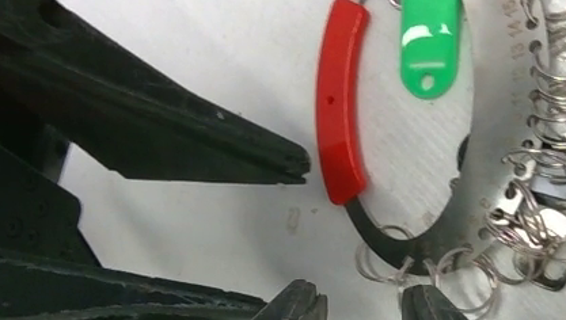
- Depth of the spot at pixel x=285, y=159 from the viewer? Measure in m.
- Close to 0.182 m.
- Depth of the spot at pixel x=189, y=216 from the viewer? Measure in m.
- Close to 0.293 m.
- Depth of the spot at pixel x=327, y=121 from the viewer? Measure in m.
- Close to 0.237 m.
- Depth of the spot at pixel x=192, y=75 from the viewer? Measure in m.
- Close to 0.298 m.
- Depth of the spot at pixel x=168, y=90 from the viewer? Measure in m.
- Close to 0.173 m.
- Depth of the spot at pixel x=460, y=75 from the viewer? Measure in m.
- Close to 0.208 m.
